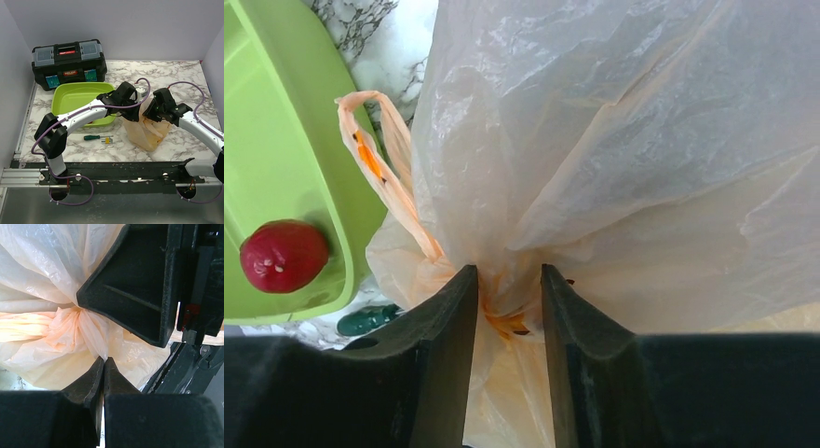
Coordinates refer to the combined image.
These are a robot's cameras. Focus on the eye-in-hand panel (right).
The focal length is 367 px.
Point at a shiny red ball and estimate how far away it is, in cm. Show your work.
Location: (284, 255)
Opposite edges: (268, 222), (301, 287)
Apparent span = √((301 - 268)² + (287 - 222)²) = 73 px
True span ≈ 6.9 cm
Distance = focal length × true span / apparent span = 367 × 6.9 / 73 = 34.7 cm
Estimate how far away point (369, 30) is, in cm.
28.0
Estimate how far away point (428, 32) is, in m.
0.26
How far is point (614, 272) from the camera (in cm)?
17.5
